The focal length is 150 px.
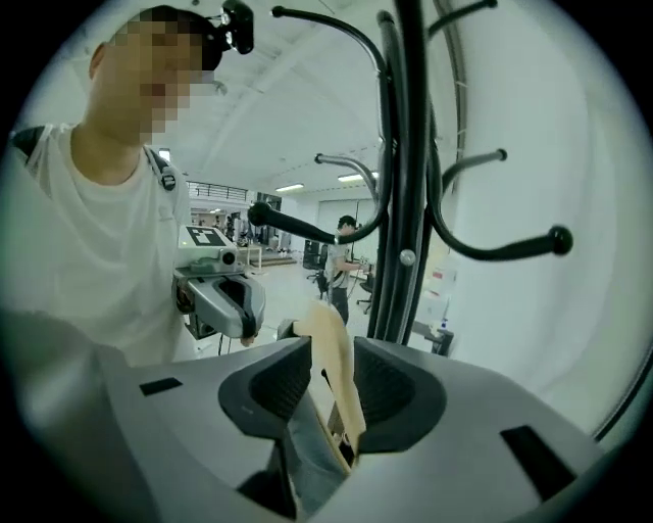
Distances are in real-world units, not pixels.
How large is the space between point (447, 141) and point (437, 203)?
2.611m

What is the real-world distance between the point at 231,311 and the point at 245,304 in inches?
0.74

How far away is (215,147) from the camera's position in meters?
2.146

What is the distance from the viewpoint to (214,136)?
1813 millimetres

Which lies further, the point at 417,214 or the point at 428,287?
the point at 428,287

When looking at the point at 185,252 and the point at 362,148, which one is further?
the point at 362,148

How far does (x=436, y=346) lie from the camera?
2.453 feet

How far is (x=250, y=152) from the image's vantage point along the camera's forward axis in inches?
101.57

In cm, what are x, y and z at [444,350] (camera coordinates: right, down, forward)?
(63.5, 48.7, 65.7)

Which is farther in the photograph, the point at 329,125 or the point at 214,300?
the point at 329,125

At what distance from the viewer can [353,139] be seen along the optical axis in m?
2.095

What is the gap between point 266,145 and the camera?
2.390m

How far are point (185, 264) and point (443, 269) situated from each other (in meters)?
1.851

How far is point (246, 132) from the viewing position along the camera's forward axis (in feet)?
6.206

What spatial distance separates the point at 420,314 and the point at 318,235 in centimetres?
183.1

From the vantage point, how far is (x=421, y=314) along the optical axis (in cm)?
150.5

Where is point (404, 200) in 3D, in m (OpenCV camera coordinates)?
(0.059, -0.047, 0.107)

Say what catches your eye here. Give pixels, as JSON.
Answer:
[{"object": "hanger", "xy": [333, 357]}]
